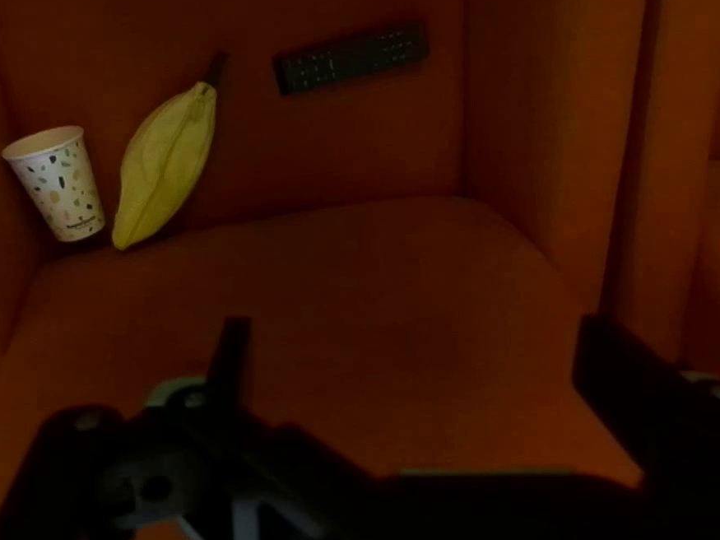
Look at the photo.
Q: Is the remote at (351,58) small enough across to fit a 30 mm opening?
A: No.
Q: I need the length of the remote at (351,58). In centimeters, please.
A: I'd say 18 cm.
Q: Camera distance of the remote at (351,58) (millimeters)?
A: Looks like 710 mm.
